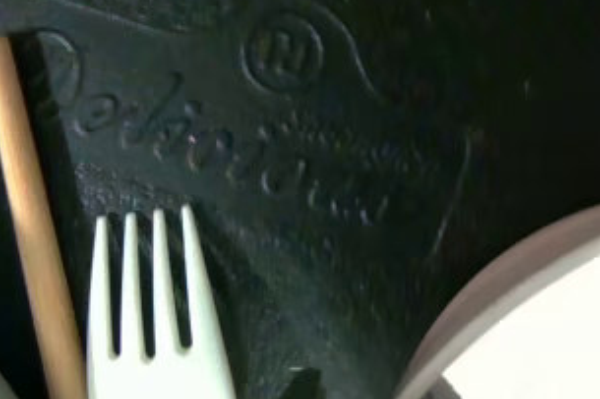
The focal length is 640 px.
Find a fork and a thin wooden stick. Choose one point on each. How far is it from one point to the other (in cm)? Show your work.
Fork: pixel (162, 398), depth ≈ 11.6 cm
Thin wooden stick: pixel (12, 134), depth ≈ 11.1 cm
Gap in the image plane ≈ 5.4 cm
Depth gap = 11.6 - 11.1 = 0.5 cm
Total distance = √(gap in the image plane² + depth gap²) = √(5.4² + 0.5²) = 5.4 cm
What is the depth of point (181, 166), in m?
0.113
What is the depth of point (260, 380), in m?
0.119
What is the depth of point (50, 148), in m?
0.113
